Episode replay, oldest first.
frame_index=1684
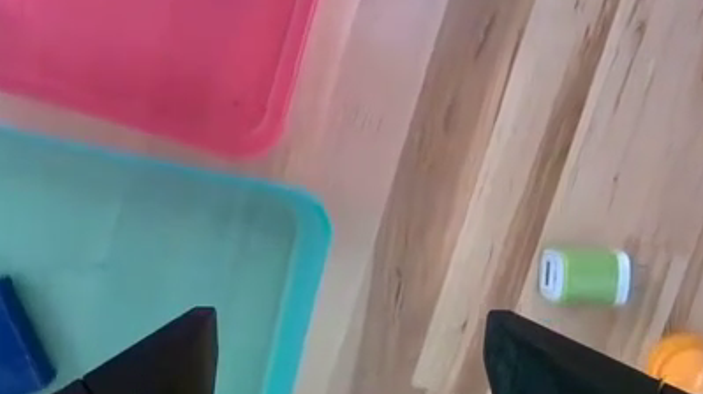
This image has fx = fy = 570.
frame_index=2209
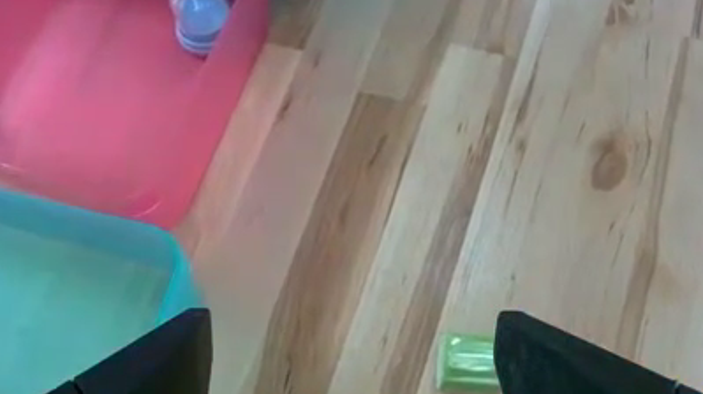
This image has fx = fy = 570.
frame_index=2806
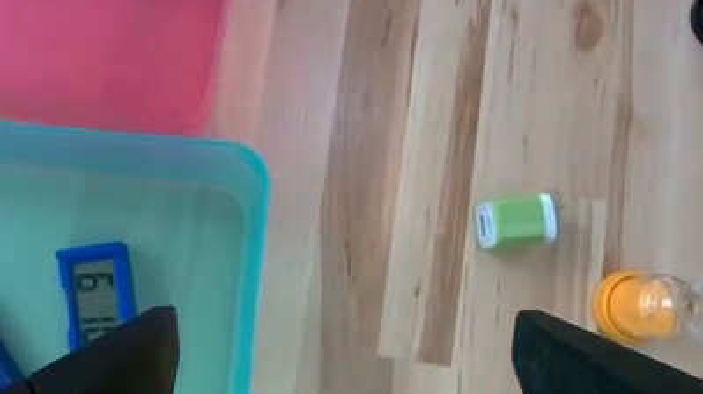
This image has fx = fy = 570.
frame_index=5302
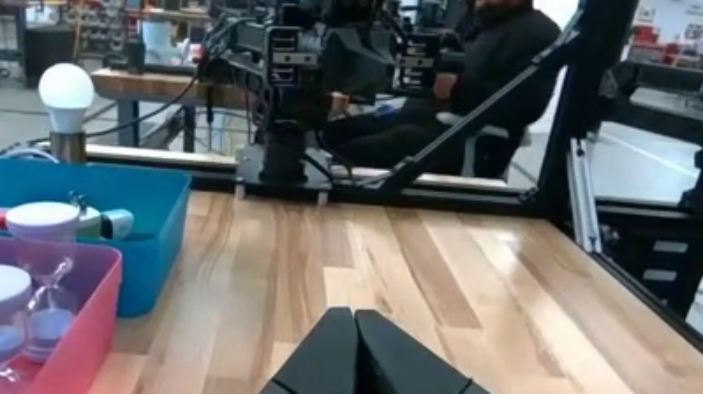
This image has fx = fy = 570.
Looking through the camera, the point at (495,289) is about 47.7 centimeters away.
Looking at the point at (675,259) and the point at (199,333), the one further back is the point at (675,259).
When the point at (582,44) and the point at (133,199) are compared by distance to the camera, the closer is the point at (133,199).
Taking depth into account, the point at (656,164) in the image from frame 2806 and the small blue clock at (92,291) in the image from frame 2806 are 34.6 centimeters apart.
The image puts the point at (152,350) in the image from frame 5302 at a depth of 34.5 centimeters.
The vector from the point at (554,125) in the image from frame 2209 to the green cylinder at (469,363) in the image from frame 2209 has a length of 16.0 centimeters.
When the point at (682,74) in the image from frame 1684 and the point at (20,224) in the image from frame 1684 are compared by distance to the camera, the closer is the point at (20,224) in the image from frame 1684.
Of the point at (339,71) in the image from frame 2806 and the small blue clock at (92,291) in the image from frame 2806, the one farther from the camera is the point at (339,71) in the image from frame 2806.
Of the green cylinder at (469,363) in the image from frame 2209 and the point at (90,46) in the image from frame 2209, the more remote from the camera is the point at (90,46) in the image from frame 2209.
